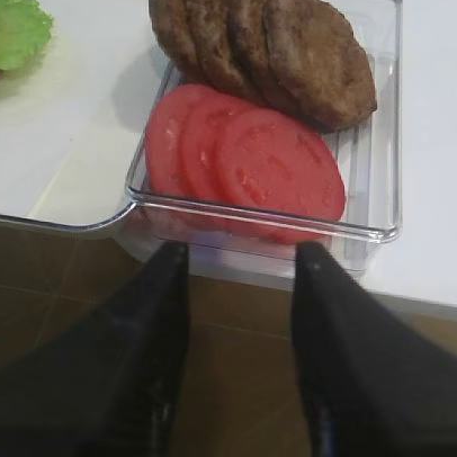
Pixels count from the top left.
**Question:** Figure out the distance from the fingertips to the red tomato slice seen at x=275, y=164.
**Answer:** Estimated at 17.1 centimeters.

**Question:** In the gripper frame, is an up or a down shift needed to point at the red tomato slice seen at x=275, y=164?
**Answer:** Go down.

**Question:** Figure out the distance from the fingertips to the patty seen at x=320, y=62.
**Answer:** Estimated at 22.7 centimeters.

